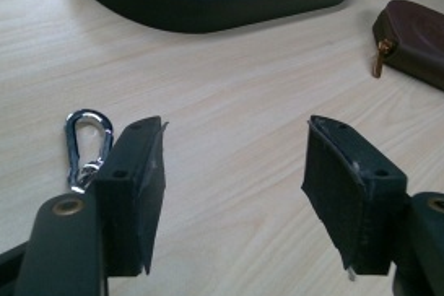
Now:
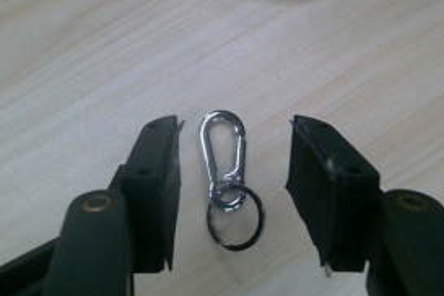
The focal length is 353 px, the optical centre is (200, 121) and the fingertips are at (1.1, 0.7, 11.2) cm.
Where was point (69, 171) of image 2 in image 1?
out of view
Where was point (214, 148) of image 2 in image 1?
[79, 142]
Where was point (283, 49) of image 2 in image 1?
[154, 75]
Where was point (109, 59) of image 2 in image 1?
out of view
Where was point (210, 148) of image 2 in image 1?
[75, 142]
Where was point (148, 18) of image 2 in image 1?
[28, 37]
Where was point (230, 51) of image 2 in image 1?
[104, 70]
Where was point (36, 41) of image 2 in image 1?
out of view
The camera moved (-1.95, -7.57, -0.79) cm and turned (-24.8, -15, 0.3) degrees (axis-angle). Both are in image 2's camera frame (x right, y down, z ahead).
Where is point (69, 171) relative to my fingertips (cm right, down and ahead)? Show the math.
Match in image 1: out of view, so can't triangulate
Depth: about 16.8 cm
Right of the camera = (x - centre x) * depth / focal length = (69 - 200) * 16.8 / 353 = -6.2 cm
Down from the camera = (y - centre y) * depth / focal length = (171 - 121) * 16.8 / 353 = 2.4 cm
Offset = (right, down, depth) - fingertips = (-6.2, 2.4, 16.8) - (1.1, 0.7, 11.2) = (-7.3, 1.7, 5.6) cm
Would the fingertips close on that exact spot? no
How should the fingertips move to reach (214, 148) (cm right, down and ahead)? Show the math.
Match in image 1: (79, 142)
Lens distortion: small
Corrected for the turn = (79, 142) rotated by (24.8, 15, -0.3) degrees = (172, -15)
Parallax in y = -15 - 148 = -163 px
Pixels from centre = -15 - 121 = -136 px
Depth = (focal length * move down - pixels from centre * move ahead) / parallax = (353 * (-7.57) - (-136) * (-0.79)) / (-163) = (-2672.21 - 107.44) / (-163) = -2779.65 / (-163) = 17.1 cm
Right of the camera = (x - centre x) * depth / focal length = (214 - 200) * 17.1 / 353 = 0.7 cm
Down from the camera = (y - centre y) * depth / focal length = (148 - 121) * 17.1 / 353 = 1.3 cm
Offset = (right, down, depth) - fingertips = (0.7, 1.3, 17.1) - (1.1, 0.7, 11.2) = (-0.4, 0.6, 5.9) cm
Would the fingertips close on that exact spot? no
